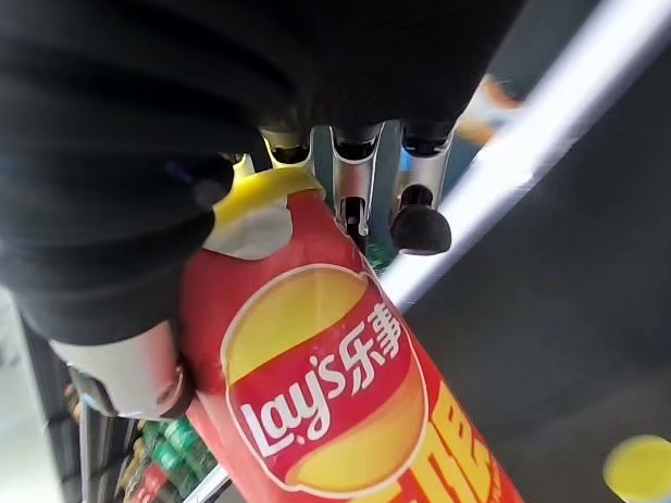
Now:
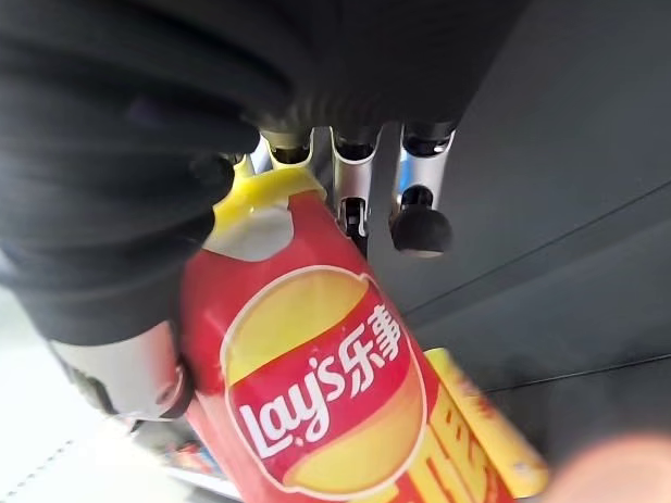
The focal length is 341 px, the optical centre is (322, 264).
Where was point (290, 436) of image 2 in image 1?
moved
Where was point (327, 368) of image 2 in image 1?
moved
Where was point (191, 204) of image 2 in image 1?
on the gripper
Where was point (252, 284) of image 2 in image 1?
moved
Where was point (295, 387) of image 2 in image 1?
moved
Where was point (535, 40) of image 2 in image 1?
[416, 309]
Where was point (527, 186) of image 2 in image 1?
hidden
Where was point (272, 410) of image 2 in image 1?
moved
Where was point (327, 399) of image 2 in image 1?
moved
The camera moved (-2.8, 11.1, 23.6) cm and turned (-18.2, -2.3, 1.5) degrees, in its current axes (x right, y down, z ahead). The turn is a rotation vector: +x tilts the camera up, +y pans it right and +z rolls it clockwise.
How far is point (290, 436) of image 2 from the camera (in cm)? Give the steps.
In image 1: it moved, so can't triangulate
Depth ≈ 7.8 cm
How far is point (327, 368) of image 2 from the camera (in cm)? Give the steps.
In image 1: it moved, so can't triangulate
Depth ≈ 8.1 cm
